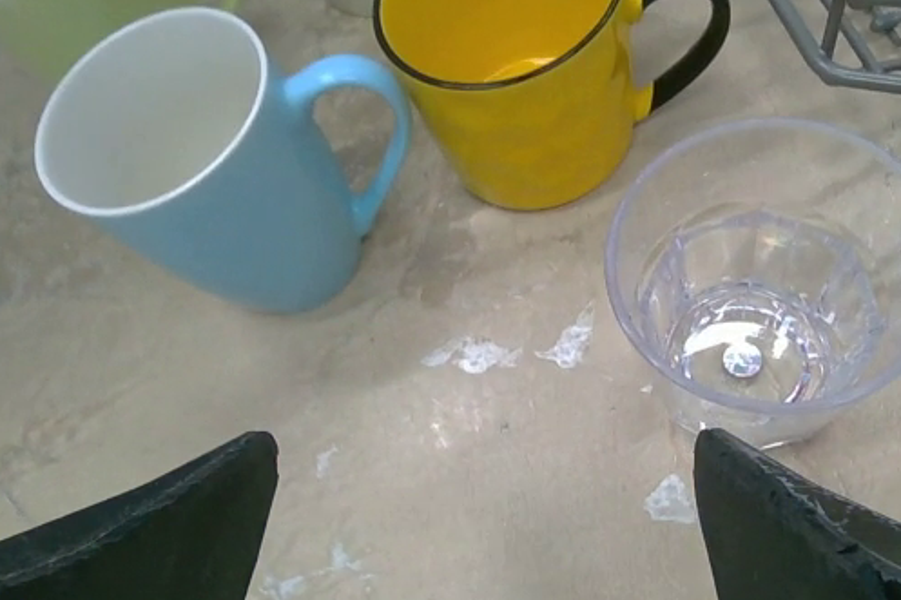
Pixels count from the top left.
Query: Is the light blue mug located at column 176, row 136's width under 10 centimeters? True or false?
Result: true
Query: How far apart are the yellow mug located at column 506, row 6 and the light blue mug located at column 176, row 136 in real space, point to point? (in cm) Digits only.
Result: 13.9
